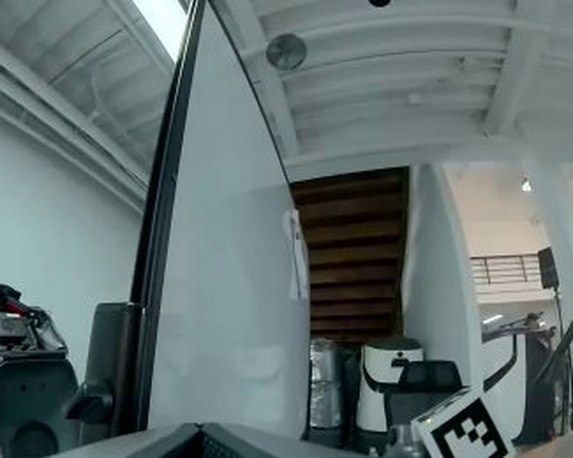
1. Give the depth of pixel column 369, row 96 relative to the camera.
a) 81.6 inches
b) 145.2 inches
a
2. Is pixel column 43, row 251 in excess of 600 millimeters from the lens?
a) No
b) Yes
b
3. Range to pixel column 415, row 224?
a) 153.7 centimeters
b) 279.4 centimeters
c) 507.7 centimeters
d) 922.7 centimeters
b
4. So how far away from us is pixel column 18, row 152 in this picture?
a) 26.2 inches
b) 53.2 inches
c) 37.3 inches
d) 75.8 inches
b
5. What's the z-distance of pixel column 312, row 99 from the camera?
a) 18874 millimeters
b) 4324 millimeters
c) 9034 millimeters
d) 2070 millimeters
d
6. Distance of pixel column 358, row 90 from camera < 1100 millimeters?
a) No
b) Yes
a
